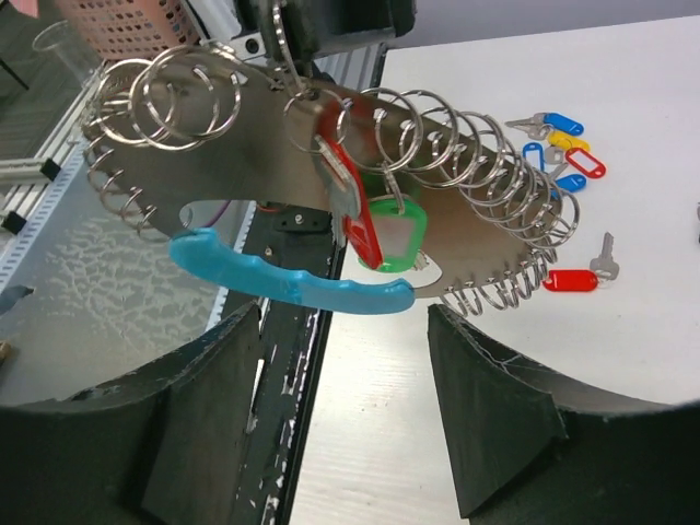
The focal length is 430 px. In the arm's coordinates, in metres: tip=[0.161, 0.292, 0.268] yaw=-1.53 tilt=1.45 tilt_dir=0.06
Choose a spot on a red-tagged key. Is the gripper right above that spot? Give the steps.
Red-tagged key: at (580, 158)
Where the gripper would land: (410, 441)
Offset right in the picture ≈ 0.215 m
Offset up in the picture ≈ 0.284 m
Picture right, in the arm's axes = (cos(yaw), sin(yaw)) = (cos(-1.53), sin(-1.53)) = (0.041, -0.999)
Picture up, in the arm's axes = (-sin(yaw), cos(yaw)) = (0.999, 0.041)
Move = offset right * picture right + offset up * picture up = 0.215 * (0.041, -0.999) + 0.284 * (0.999, 0.041) = (0.293, -0.203) m
New position = tip + move = (0.161, 0.292) + (0.293, -0.203) = (0.454, 0.089) m
Length of the move = sqrt(0.293^2 + (-0.203)^2) = 0.356 m
Lined up (within 0.02 m)? 0.356 >= 0.02, so no
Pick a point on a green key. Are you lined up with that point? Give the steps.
Green key: at (399, 230)
Where the gripper would land: (410, 441)
Offset right in the picture ≈ 0.023 m, after correcting for the viewing angle (in raw pixels, the point is left of the landing spot)
Offset up in the picture ≈ 0.019 m
Picture right, in the arm's axes = (cos(yaw), sin(yaw)) = (cos(-1.53), sin(-1.53)) = (0.041, -0.999)
Picture up, in the arm's axes = (-sin(yaw), cos(yaw)) = (0.999, 0.041)
Move = offset right * picture right + offset up * picture up = 0.023 * (0.041, -0.999) + 0.019 * (0.999, 0.041) = (0.020, -0.022) m
New position = tip + move = (0.161, 0.292) + (0.020, -0.022) = (0.181, 0.270) m
Length of the move = sqrt(0.020^2 + (-0.022)^2) = 0.030 m
Lined up (within 0.02 m)? 0.030 >= 0.02, so no
